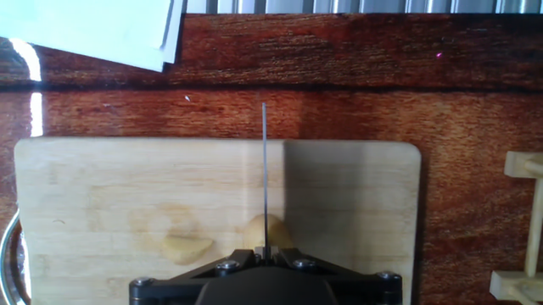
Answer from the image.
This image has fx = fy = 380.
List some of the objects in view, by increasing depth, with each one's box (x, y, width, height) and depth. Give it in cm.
1. potato piece: [162, 236, 51, 29], 30.6 cm
2. potato piece: [244, 214, 49, 35], 31.1 cm
3. white paper sheet: [0, 0, 182, 71], 31.4 cm
4. wooden cutting board: [15, 137, 406, 168], 31.7 cm
5. wooden rack: [490, 152, 53, 153], 33.7 cm

